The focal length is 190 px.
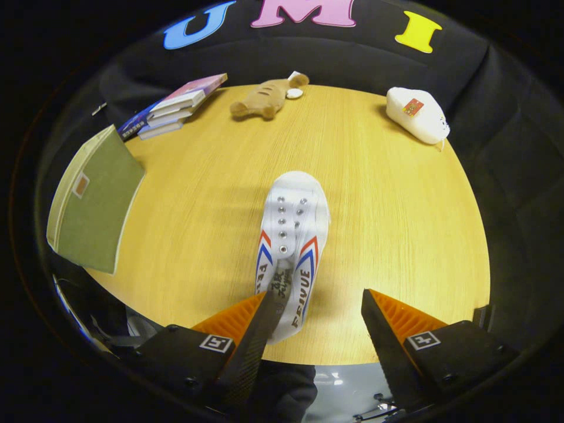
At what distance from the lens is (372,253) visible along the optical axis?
23.4cm

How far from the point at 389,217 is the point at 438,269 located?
0.124m

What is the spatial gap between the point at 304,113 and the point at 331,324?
1.600ft

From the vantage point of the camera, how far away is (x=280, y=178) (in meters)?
0.264

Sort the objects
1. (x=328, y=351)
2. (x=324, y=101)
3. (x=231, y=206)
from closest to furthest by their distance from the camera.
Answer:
(x=328, y=351) < (x=231, y=206) < (x=324, y=101)

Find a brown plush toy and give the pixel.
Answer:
(268, 97)

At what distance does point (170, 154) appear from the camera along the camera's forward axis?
39.6 cm

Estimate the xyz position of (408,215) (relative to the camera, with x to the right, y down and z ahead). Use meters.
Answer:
(0.194, 0.006, 0.253)

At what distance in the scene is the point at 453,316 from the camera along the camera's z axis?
0.514 ft

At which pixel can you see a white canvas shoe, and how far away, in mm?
(294,223), 223 mm

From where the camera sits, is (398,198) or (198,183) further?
(198,183)

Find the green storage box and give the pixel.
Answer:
(93,202)

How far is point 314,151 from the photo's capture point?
13.39 inches

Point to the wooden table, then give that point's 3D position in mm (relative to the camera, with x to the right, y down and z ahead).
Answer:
[398, 247], at (162, 58, 232)

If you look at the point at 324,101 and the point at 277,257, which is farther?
the point at 324,101

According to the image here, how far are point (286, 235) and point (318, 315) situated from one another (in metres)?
0.124

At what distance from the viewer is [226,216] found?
292 mm

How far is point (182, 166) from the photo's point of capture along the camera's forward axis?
1.198 ft

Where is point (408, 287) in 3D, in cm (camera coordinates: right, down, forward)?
(16.6, 12.0, 20.1)

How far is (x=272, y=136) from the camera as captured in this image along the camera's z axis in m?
0.375

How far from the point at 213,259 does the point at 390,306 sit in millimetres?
235
